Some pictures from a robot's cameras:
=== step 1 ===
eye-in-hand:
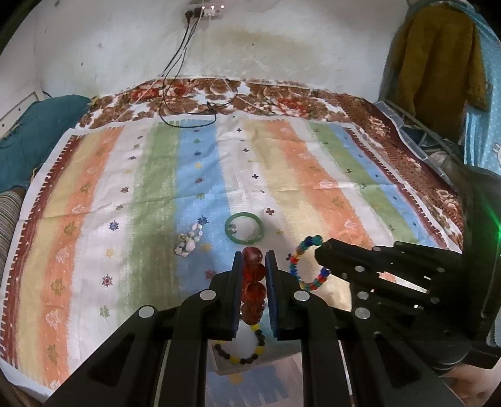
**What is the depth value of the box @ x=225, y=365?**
About 8 in

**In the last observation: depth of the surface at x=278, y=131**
About 27 in

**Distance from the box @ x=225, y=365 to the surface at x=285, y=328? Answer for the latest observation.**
About 9 in

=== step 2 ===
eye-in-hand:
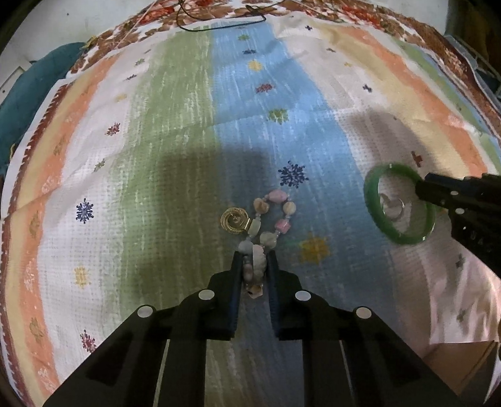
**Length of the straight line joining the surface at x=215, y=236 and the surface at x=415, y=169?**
About 8 in

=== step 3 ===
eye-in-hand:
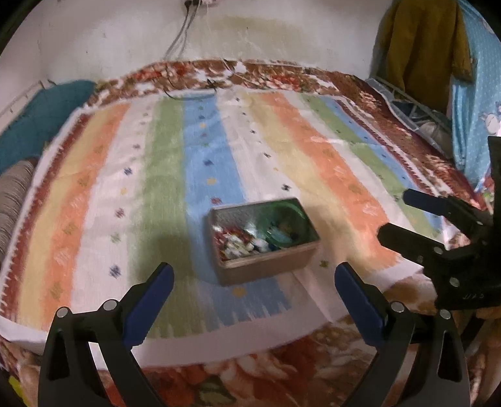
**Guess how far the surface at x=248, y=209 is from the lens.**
About 12 in

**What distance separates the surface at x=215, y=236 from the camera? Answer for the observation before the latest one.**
About 5 in

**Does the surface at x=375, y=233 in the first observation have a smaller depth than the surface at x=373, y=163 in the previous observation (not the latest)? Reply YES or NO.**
NO

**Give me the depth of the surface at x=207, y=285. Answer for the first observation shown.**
About 12 in

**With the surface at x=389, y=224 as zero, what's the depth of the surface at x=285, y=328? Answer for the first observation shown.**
About -15 in

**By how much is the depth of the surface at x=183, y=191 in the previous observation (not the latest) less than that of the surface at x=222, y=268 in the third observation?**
3 in

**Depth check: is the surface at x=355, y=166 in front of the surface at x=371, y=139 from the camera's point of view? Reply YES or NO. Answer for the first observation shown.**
YES

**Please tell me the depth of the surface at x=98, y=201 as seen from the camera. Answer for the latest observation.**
About 13 in

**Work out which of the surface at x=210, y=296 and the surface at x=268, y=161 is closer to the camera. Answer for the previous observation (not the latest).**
The surface at x=210, y=296

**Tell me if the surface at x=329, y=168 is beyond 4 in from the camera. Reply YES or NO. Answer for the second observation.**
YES

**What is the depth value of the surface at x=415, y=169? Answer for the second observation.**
About 6 in

